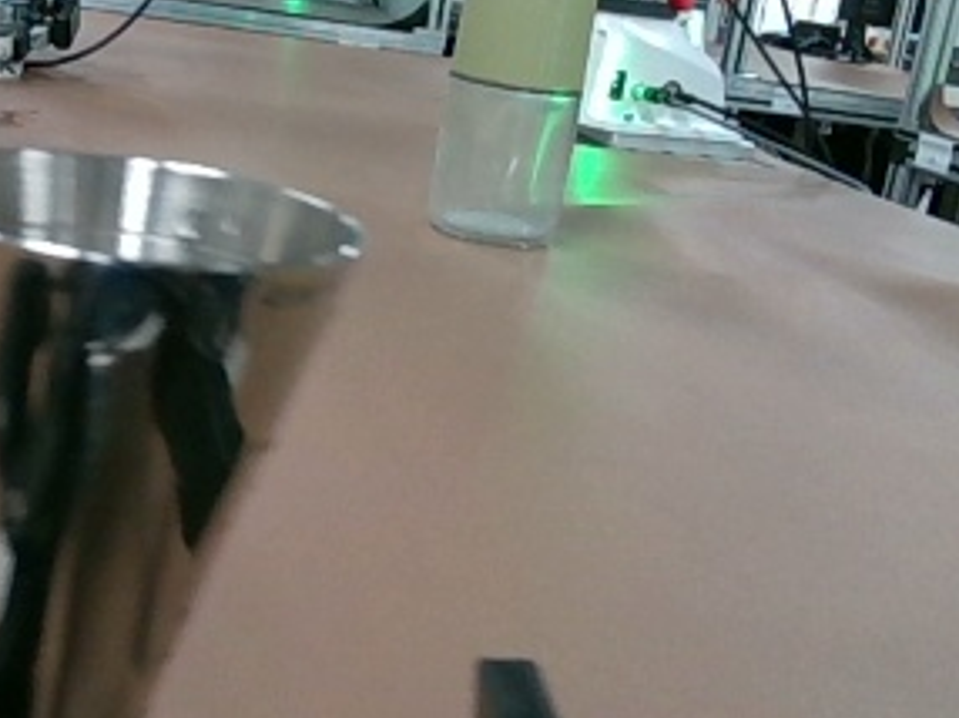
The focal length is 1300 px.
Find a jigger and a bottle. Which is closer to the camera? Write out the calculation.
Jigger: at (112, 317), depth ≈ 10.2 cm
Bottle: at (508, 139), depth ≈ 68.3 cm
Depths: 10.2 < 68.3
Answer: jigger
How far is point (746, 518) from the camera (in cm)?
36.9
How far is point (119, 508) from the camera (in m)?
0.109
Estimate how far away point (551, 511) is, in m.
0.354
